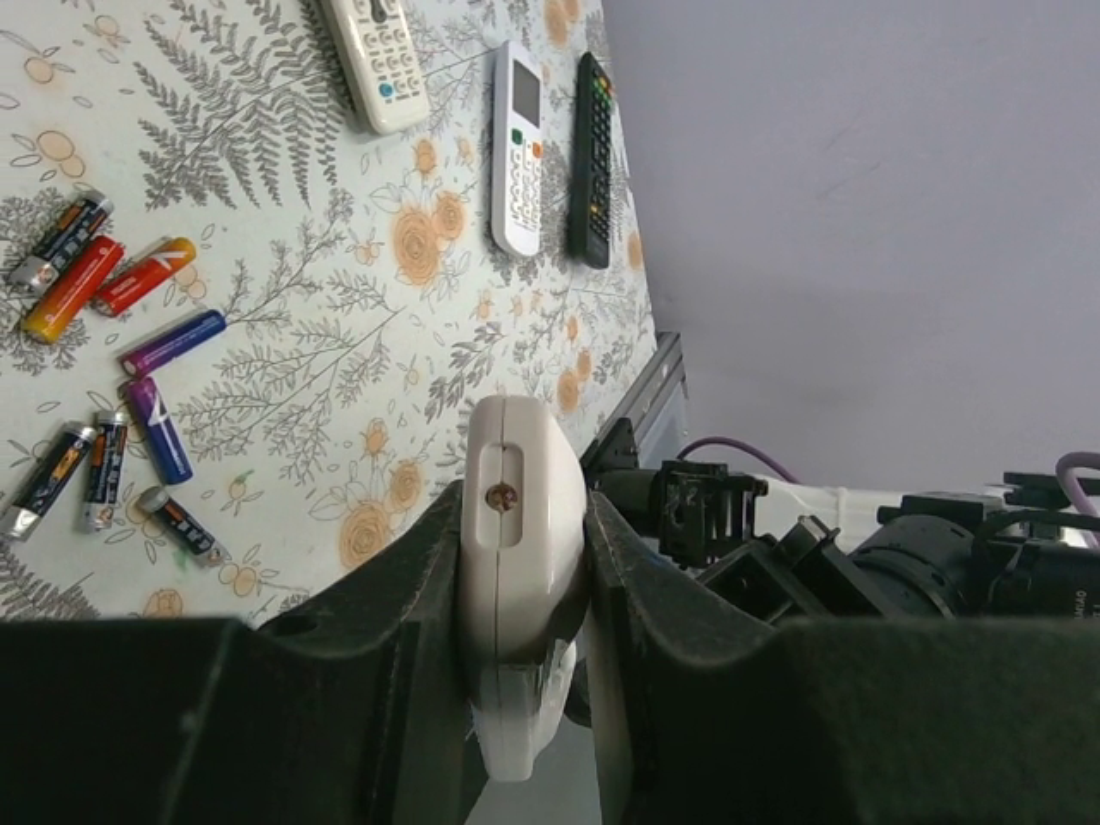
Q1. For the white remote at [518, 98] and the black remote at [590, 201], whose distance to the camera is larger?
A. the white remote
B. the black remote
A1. B

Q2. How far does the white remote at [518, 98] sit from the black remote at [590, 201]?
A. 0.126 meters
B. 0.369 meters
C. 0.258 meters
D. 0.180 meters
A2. A

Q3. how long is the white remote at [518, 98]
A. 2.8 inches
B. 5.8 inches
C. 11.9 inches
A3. B

